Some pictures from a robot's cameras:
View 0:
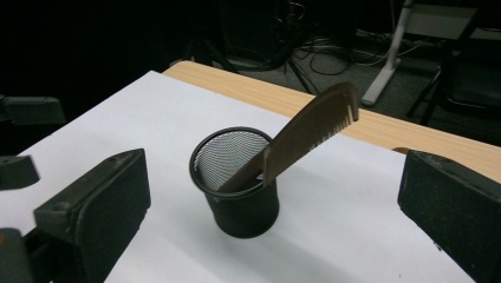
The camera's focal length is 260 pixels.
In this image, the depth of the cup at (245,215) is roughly ten inches.
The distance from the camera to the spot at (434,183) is three inches.
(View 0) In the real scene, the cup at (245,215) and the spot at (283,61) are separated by sixty-three inches, point to point.
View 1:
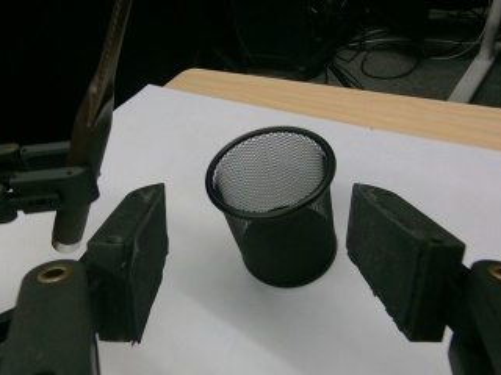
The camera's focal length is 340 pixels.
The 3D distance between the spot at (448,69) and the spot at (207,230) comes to sixty inches.
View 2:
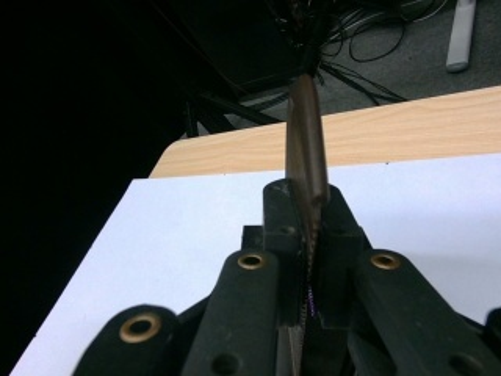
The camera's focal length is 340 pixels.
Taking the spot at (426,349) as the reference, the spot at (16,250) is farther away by thirty-nine inches.
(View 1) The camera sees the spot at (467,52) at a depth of sixty inches.
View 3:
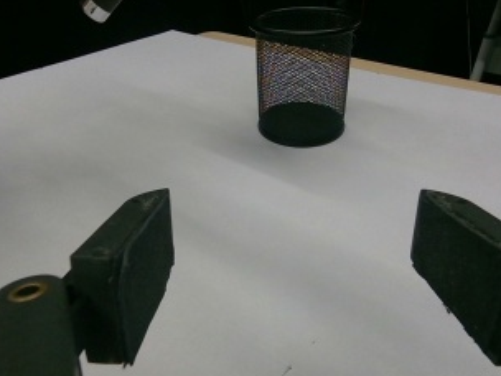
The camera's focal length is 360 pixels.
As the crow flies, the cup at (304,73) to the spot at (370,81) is seven inches.
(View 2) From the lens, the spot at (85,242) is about forty-eight inches away.
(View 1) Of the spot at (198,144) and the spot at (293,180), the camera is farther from the spot at (198,144).
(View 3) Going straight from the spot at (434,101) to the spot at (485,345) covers fourteen inches.
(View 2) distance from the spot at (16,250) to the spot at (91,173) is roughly thirteen inches
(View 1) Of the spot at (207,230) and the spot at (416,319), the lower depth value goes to the spot at (416,319).
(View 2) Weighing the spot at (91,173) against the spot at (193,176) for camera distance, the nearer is the spot at (193,176).
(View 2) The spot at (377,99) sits fifty inches from the camera.
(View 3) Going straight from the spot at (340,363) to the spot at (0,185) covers eleven inches.
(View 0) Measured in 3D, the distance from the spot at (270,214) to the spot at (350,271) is four inches.
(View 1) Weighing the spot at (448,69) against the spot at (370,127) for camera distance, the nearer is the spot at (370,127).
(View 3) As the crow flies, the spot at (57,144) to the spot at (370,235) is twelve inches.
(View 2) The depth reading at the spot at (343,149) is fourteen inches.
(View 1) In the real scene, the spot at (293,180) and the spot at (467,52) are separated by sixty-four inches, point to point.
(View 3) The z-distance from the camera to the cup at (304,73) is eleven inches.
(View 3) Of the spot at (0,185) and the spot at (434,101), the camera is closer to the spot at (0,185).
